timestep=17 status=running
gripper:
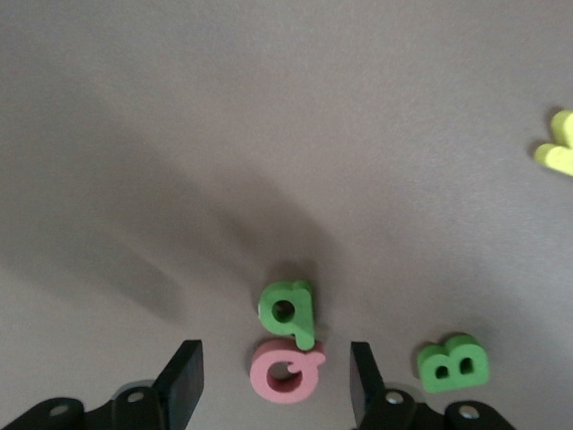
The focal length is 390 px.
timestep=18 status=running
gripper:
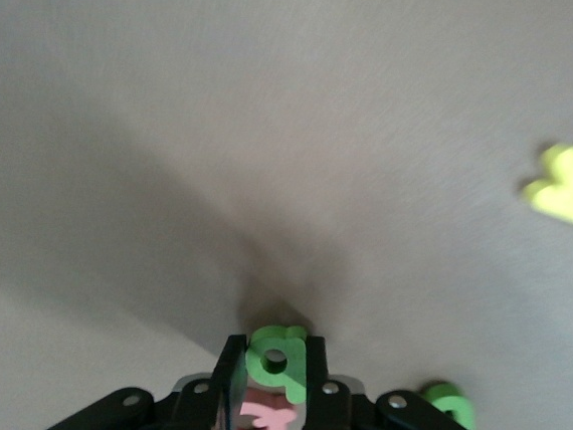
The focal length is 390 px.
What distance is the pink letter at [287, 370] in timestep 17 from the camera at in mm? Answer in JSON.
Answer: {"value_mm": 191}
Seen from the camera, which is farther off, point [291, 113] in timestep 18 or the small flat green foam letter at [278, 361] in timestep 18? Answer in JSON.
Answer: {"value": "small flat green foam letter at [278, 361] in timestep 18"}
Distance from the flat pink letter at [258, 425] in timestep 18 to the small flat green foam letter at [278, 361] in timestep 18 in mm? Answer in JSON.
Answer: {"value_mm": 34}
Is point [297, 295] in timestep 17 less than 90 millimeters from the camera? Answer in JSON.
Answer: {"value": false}
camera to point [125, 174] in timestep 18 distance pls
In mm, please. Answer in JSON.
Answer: {"value_mm": 143}
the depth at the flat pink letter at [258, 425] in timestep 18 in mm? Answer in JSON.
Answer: {"value_mm": 168}
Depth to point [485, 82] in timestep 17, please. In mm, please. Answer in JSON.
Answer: {"value_mm": 148}
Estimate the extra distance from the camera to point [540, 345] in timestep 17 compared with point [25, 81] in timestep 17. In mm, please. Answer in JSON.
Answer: {"value_mm": 27}
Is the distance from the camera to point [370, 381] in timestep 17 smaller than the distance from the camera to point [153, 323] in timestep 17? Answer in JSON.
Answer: {"value": true}
